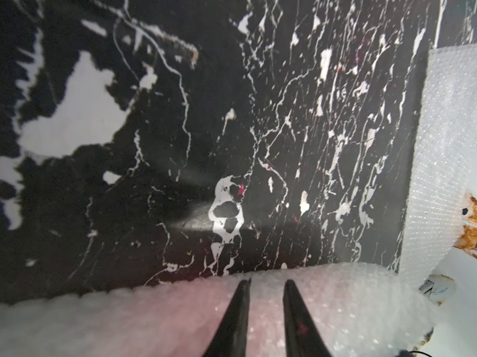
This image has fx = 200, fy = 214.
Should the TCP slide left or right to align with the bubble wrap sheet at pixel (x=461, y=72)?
Looks like right.

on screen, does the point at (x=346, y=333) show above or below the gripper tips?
The point at (x=346, y=333) appears below the gripper tips in the photo.

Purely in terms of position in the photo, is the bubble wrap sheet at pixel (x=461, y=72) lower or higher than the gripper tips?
In the photo, the bubble wrap sheet at pixel (x=461, y=72) appears higher than the gripper tips.

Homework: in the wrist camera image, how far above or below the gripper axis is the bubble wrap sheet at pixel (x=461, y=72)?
It's 8.2 centimeters up.

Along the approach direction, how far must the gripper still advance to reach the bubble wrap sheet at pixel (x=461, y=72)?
It's 25.8 centimeters.

